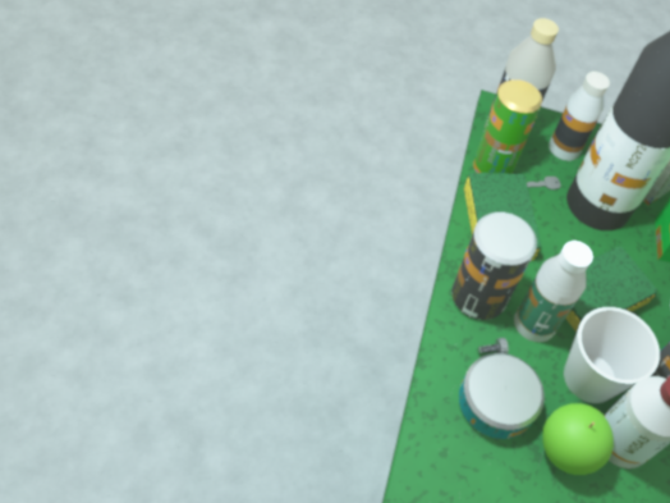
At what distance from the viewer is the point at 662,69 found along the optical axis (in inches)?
28.11

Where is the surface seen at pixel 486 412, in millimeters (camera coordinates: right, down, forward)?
(151, 161, 713)

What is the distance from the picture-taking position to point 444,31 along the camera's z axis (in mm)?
2203

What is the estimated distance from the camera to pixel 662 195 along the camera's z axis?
946 millimetres

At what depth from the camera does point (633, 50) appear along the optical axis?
224.0cm

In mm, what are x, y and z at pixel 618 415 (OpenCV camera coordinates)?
(281, 163, 693)

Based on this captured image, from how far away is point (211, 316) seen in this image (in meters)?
1.594

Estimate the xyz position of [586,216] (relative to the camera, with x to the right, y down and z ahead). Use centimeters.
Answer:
(31.8, -4.4, 89.7)

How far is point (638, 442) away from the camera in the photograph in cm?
67.5

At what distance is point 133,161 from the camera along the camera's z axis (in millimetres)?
1818

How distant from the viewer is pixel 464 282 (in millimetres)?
779

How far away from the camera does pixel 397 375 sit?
154.3 cm
